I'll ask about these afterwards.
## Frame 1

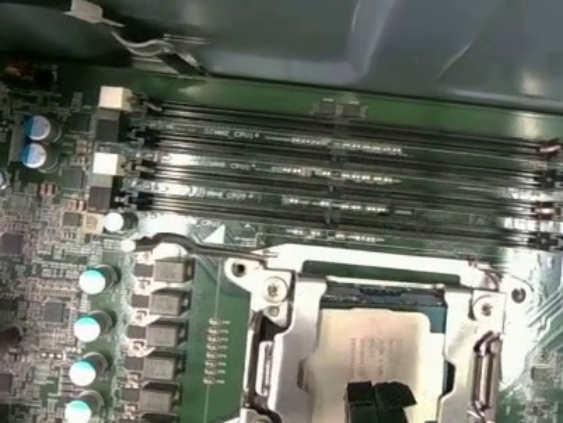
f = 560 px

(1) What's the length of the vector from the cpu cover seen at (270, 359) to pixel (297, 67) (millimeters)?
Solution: 93 mm
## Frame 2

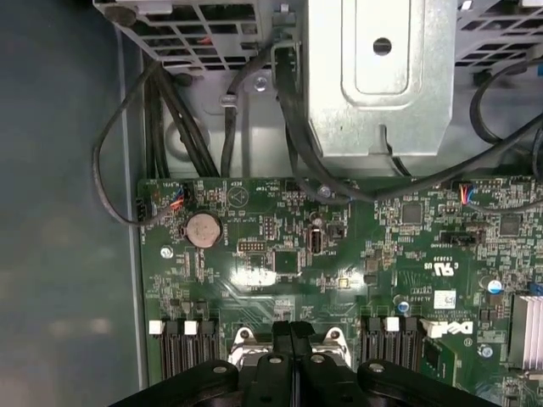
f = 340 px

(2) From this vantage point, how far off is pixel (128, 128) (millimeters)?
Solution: 192 mm
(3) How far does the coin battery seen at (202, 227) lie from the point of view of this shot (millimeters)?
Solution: 195 mm
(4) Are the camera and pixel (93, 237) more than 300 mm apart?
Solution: no
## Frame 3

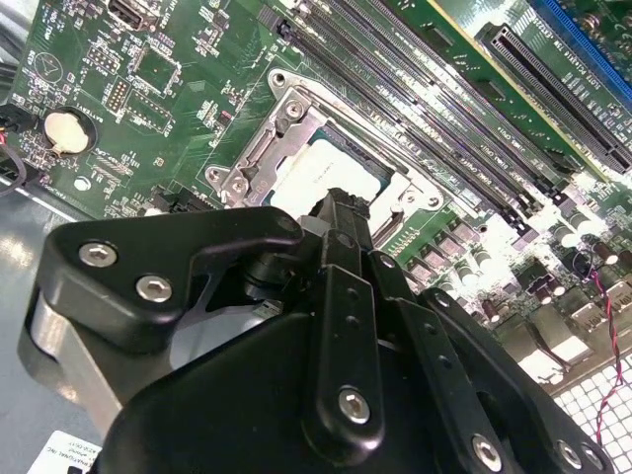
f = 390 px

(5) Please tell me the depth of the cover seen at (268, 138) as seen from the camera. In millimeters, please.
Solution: 177 mm
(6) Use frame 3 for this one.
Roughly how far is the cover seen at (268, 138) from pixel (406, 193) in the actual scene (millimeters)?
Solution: 69 mm
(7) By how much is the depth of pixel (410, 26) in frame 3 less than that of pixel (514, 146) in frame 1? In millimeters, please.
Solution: 27 mm
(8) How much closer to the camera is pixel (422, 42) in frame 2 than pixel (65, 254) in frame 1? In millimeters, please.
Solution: 81 mm
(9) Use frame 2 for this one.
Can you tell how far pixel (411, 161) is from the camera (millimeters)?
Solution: 206 mm
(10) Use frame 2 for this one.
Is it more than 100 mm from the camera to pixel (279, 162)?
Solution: yes
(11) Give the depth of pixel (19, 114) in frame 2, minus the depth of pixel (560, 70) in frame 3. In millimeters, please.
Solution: -50 mm
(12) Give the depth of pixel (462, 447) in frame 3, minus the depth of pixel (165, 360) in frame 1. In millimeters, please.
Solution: -118 mm
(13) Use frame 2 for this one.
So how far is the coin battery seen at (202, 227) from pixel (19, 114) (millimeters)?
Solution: 104 mm
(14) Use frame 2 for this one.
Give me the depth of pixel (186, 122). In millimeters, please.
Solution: 201 mm
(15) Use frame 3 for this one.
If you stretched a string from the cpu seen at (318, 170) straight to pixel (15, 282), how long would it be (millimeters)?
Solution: 138 mm
